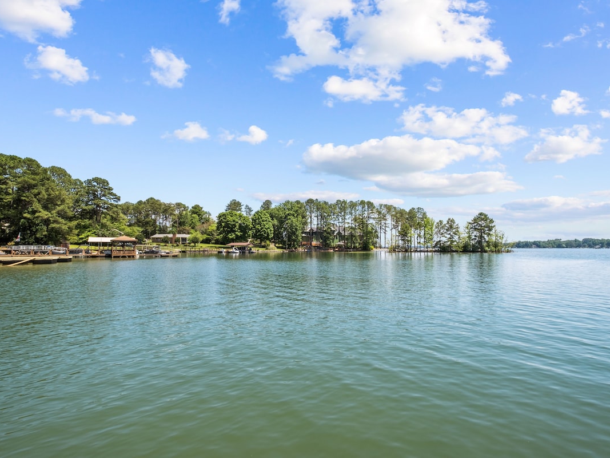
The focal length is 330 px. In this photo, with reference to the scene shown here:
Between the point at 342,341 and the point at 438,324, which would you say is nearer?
the point at 342,341

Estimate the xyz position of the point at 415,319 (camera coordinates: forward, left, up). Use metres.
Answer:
(18.73, -6.49, -5.29)

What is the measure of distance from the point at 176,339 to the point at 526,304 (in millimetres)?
23139

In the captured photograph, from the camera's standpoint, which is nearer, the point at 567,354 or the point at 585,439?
the point at 585,439

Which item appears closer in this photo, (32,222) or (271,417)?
(271,417)

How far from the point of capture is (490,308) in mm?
21458

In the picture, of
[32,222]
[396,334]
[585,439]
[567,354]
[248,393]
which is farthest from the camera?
[32,222]

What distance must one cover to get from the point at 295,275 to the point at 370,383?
112ft

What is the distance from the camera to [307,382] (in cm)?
1034

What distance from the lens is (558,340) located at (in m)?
14.2

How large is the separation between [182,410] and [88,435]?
2.04 m

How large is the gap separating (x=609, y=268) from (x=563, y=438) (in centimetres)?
6602

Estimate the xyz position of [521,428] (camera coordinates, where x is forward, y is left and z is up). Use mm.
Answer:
(7430, -5105, -4705)

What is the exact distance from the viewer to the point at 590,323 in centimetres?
1731

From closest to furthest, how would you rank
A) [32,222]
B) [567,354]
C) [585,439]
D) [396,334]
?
[585,439] → [567,354] → [396,334] → [32,222]

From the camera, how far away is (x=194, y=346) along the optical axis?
14263 mm

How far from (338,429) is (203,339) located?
9315 mm

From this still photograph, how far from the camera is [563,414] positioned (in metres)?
8.03

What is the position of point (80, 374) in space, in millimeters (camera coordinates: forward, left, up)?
(11429, 7602, -4973)

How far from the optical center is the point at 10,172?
7648cm

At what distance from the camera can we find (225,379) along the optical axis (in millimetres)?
10683

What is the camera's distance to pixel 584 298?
25.0 m

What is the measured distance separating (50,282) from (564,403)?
42.2m
